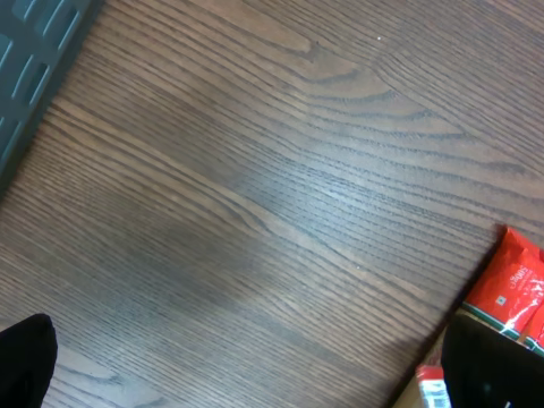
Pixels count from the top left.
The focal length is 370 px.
The spot at column 48, row 228: more than 6 in from the lens or not?
A. Yes
B. No
A. Yes

Tell me how far into the scene the spot at column 374, row 255 sits, measured from the camera.
A. 23.8 in
B. 11.2 in
B. 11.2 in

how far away is the spot at column 423, row 202 from the camera in this shot
A. 11.3 in
B. 15.8 in
A. 11.3 in

What's the length of the vector from the spot at column 48, row 228 to the spot at column 423, row 202?
A. 21.0 in
B. 5.7 in
C. 11.0 in
C. 11.0 in

What depth would a depth sensor at the camera report for the spot at column 122, row 205?
A. 5.5 in
B. 10.3 in
B. 10.3 in

depth from camera for the spot at column 254, row 129
A. 10.6 in
B. 16.1 in
A. 10.6 in

